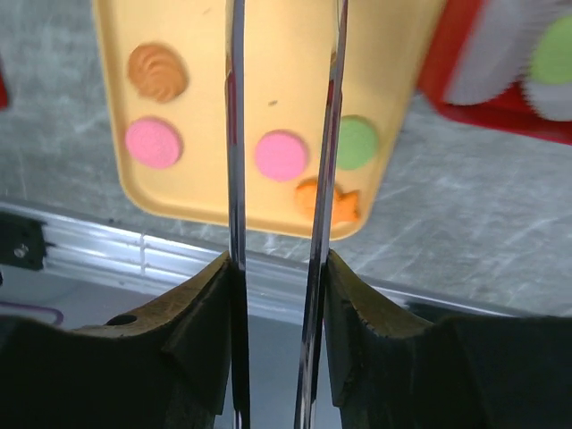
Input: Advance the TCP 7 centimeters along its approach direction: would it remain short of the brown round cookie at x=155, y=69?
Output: Yes
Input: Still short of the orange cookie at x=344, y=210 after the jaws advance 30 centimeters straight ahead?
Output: No
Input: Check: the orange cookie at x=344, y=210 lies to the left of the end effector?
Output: No
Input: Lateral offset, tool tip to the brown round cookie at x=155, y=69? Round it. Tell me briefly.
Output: From here, 9 centimeters left.
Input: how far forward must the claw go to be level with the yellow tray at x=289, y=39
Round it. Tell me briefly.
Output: About 17 centimeters along the axis.
